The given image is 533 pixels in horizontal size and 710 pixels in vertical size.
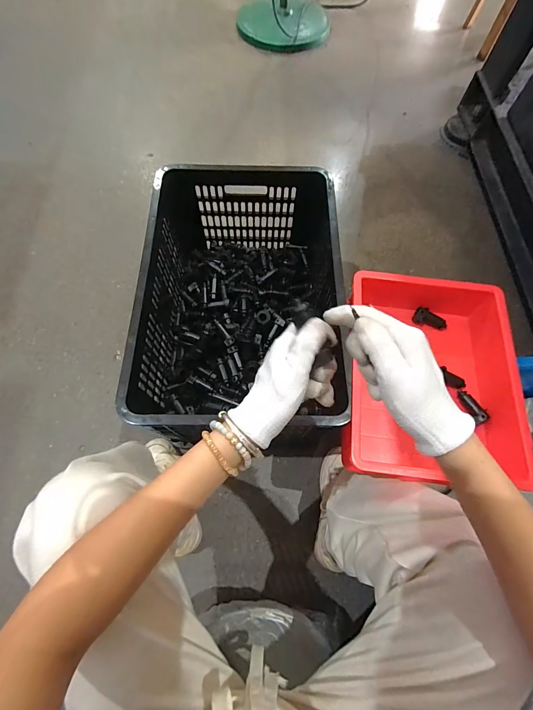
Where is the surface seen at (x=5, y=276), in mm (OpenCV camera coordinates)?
(-719, -216, 905)

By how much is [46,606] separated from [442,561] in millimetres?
349

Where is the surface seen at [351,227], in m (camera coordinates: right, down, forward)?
(0.266, -0.396, 1.022)

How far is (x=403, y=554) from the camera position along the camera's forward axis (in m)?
0.364

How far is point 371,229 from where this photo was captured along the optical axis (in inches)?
40.43

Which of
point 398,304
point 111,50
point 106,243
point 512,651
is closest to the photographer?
point 512,651

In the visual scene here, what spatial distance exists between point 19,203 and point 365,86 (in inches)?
53.84

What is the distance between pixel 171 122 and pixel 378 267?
92.1 centimetres

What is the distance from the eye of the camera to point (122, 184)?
1050 millimetres

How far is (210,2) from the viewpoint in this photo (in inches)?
58.60

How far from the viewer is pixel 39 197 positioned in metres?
1.016

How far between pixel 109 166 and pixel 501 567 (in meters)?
1.330

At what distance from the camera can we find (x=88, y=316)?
881mm

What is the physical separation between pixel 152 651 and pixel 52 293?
2.886ft

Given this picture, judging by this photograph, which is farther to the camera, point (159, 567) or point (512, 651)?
point (159, 567)

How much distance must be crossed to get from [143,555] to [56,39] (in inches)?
77.70

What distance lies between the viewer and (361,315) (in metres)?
0.261

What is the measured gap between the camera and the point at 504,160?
100.7 centimetres

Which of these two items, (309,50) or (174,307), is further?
(309,50)

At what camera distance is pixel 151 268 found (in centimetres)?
60.3

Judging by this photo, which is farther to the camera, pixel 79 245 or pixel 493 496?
pixel 79 245

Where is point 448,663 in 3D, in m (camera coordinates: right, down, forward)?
(0.164, 0.279, 0.297)

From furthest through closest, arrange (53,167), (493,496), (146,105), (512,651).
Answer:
(146,105), (53,167), (512,651), (493,496)
